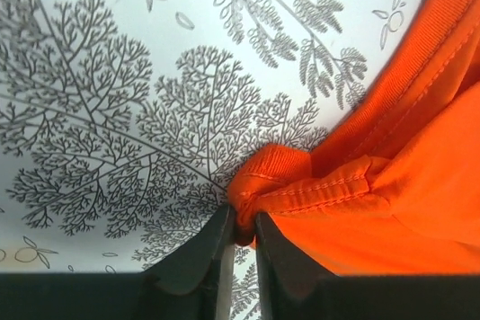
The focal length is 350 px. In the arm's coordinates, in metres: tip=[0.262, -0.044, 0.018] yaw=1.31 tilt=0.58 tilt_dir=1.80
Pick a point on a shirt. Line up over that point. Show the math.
Shirt: at (432, 177)
Going straight down, the gripper lands at: (242, 213)
Offset right in the picture ≈ 0.108 m
Offset up in the picture ≈ -0.008 m, after correcting for the viewing angle (in raw pixels, the point is above the landing spot)
Picture right, in the arm's axes = (cos(yaw), sin(yaw)) = (cos(1.31), sin(1.31)) = (0.258, 0.966)
Picture up, in the arm's axes = (-sin(yaw), cos(yaw)) = (-0.966, 0.258)
Move = offset right × picture right + offset up × picture up = 0.108 × (0.258, 0.966) + (-0.008) × (-0.966, 0.258) = (0.036, 0.102) m
Goal = tip + move = (0.262, -0.044) + (0.036, 0.102) = (0.298, 0.058) m
Length of the move = √(0.036² + 0.102²) = 0.108 m
Lined up before moving (within 0.02 m)? 0.108 ≥ 0.02, so no
